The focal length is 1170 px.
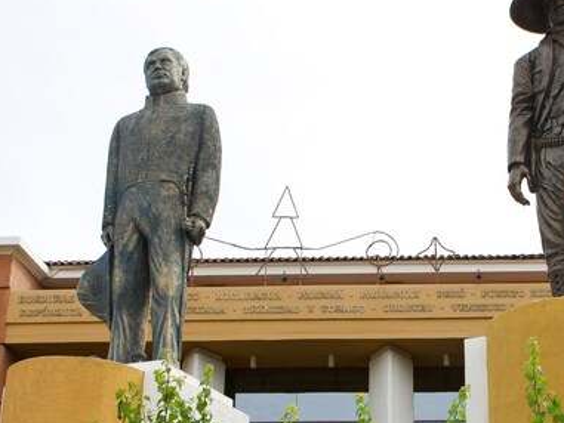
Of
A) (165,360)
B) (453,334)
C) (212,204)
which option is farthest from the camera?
(453,334)

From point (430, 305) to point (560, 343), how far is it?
47.6ft

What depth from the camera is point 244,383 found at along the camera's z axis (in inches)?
880

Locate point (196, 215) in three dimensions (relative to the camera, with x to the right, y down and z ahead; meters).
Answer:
(-0.60, 0.03, 8.46)

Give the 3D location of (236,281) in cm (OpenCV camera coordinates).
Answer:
(-85, 133, 2230)

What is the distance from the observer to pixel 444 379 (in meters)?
21.9

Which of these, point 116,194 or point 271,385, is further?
point 271,385

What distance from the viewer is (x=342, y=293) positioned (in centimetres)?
2094

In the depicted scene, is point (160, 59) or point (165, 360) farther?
point (160, 59)

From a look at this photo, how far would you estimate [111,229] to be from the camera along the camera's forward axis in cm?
863

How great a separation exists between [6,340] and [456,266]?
8.31 m

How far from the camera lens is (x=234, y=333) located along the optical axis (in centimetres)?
2086

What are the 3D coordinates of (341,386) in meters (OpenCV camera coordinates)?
(1.12, 3.34, 22.18)

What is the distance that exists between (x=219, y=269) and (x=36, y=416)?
1510 centimetres

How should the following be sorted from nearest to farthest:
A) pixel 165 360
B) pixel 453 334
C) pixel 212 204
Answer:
1. pixel 165 360
2. pixel 212 204
3. pixel 453 334

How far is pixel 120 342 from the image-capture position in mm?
8356

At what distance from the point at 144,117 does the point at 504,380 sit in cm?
359

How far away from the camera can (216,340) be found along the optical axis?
20.9 m

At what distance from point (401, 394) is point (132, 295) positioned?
13.2 m

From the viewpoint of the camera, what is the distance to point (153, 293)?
830 cm

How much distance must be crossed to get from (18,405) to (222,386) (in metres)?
14.8

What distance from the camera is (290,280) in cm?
2204

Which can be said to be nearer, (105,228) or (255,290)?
(105,228)
